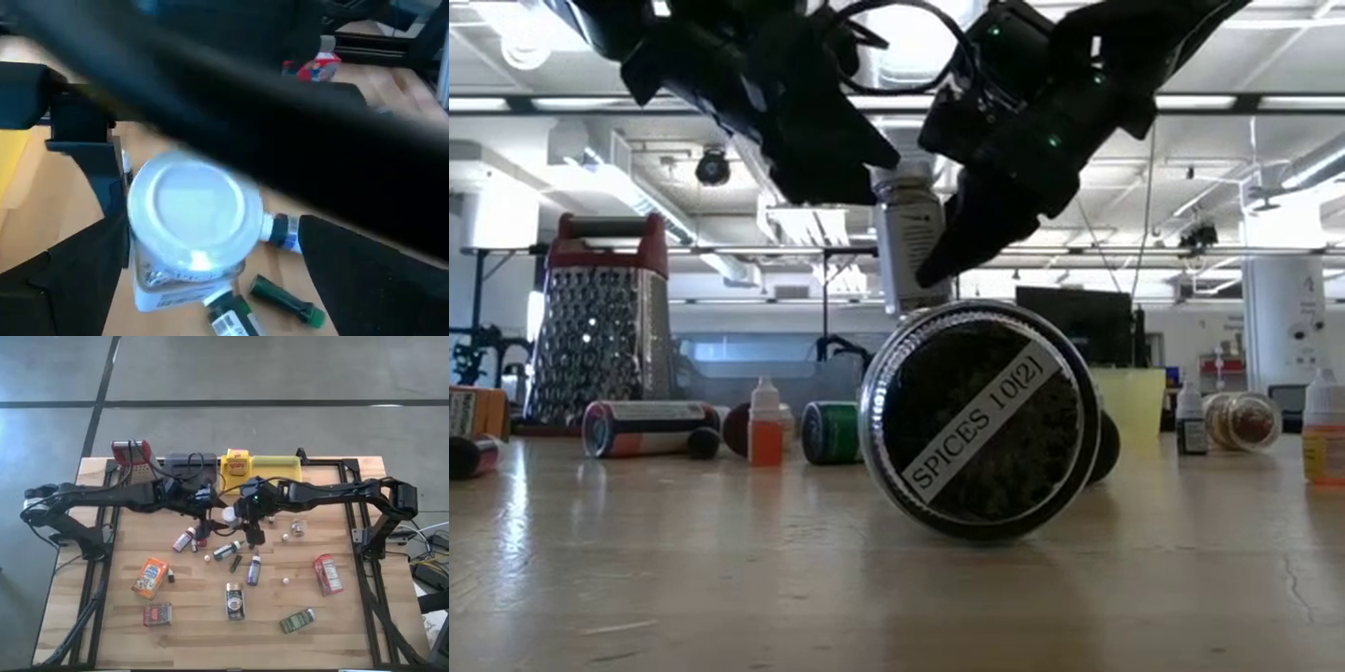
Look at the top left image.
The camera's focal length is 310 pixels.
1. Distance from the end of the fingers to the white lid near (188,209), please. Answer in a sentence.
Right now, the white lid near (188,209) is 1.8 centimeters from the gripper tips.
